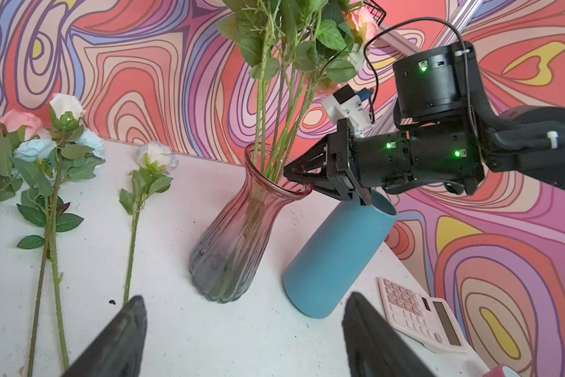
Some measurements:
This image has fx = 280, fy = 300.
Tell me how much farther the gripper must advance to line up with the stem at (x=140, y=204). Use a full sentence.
The approach-axis offset between the TCP and the stem at (x=140, y=204) is 0.344 metres.
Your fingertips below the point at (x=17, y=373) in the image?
No.
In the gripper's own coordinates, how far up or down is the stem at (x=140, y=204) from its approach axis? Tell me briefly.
Shift 0.215 metres down.
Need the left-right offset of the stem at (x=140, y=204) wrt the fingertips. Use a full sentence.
The side-to-side move that centers the gripper on the stem at (x=140, y=204) is 0.179 metres to the left.
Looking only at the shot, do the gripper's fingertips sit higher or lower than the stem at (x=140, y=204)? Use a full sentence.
The gripper's fingertips are lower in the shot.
